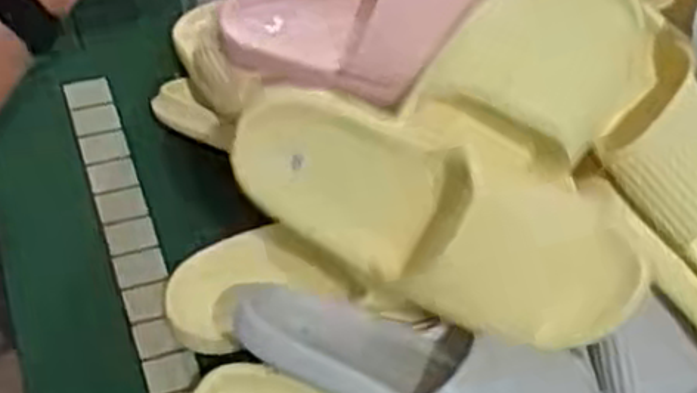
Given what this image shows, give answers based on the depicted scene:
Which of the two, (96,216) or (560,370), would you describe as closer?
(560,370)

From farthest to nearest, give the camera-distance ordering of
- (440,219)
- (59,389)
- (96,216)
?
(96,216), (59,389), (440,219)

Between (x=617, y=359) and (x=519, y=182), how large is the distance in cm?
14.9

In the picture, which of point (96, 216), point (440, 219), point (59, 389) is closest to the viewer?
point (440, 219)

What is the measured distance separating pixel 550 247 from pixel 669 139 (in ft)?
0.433

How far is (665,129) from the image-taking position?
722 mm

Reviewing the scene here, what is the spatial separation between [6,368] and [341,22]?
34.8cm

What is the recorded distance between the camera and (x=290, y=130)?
667 mm

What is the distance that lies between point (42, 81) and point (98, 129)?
6.5 cm

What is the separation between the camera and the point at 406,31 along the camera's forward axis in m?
0.719

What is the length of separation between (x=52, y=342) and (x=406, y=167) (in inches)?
11.71

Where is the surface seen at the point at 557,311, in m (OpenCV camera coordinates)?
(0.124, 0.068, 0.665)

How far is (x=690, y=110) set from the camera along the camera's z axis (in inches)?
28.52

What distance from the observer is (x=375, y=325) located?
72.5cm

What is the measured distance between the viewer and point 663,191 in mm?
730

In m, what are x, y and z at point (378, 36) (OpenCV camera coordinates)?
(0.021, -0.110, 0.732)

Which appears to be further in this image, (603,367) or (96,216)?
(96,216)

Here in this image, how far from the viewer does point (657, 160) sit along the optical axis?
724 mm

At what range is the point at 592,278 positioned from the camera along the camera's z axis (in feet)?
2.151

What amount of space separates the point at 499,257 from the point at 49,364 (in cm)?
32.9

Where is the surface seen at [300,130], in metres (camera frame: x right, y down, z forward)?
(-0.030, -0.041, 0.666)

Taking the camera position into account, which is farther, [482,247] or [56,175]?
[56,175]

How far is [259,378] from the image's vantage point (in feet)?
2.427
